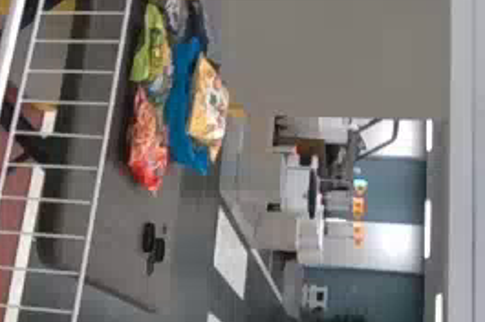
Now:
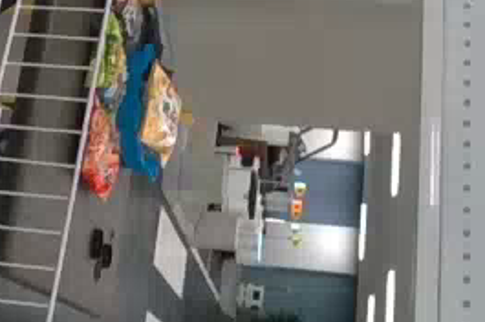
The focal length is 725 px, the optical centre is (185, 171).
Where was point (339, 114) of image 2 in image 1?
[393, 102]
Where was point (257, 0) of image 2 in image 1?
out of view
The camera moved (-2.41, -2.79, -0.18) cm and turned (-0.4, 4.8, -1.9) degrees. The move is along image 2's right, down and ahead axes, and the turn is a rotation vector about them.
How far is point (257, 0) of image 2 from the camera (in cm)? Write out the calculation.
Match in image 1: out of view, so can't triangulate
Depth: about 191.2 cm
